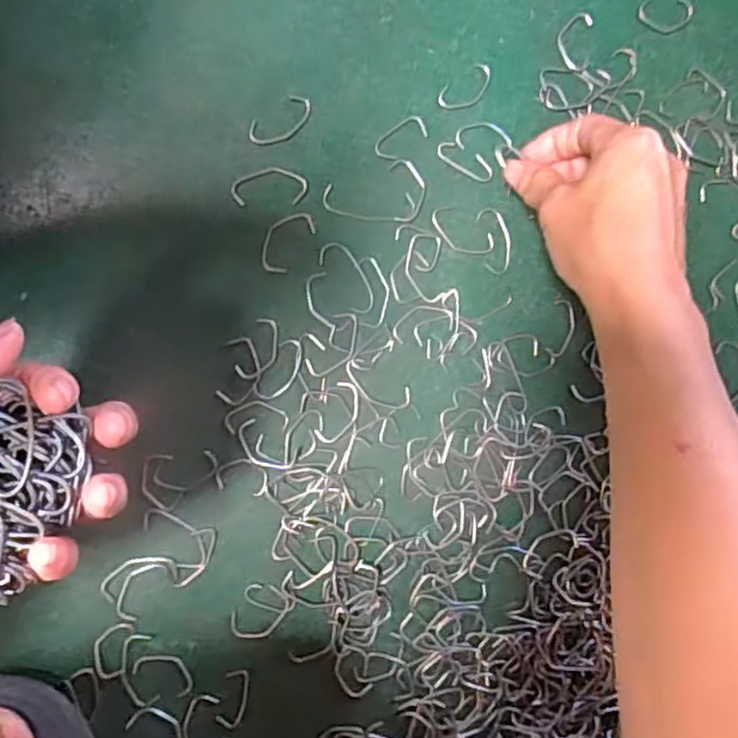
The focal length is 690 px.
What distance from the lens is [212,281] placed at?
358 mm

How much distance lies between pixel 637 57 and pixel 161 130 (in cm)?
26.4

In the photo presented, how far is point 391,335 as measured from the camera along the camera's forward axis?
0.372 m

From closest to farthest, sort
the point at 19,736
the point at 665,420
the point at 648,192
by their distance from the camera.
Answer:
1. the point at 665,420
2. the point at 648,192
3. the point at 19,736

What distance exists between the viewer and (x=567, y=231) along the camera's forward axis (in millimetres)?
295

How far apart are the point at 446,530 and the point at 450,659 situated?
73 millimetres

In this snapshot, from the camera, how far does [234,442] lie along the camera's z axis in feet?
1.192

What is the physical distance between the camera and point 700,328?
0.276m

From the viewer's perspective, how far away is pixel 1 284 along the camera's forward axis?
0.346m

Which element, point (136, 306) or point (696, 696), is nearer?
point (696, 696)

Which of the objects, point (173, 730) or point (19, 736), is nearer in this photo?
point (19, 736)

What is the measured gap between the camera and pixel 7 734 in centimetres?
32.5

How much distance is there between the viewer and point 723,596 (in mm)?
219

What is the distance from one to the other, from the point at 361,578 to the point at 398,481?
56mm

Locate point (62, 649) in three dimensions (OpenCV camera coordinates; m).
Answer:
(-0.159, 0.145, 0.359)

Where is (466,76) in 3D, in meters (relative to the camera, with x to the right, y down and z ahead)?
(0.053, -0.159, 0.371)

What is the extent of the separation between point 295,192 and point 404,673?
27.0 cm

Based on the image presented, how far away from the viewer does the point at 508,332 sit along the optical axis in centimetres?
38.3

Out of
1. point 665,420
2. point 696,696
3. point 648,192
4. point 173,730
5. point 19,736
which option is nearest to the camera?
point 696,696

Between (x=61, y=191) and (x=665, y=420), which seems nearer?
(x=665, y=420)

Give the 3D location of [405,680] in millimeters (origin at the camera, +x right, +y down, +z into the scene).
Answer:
(20, 173, 384)

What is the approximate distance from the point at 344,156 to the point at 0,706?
31.7 centimetres

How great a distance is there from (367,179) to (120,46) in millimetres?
140
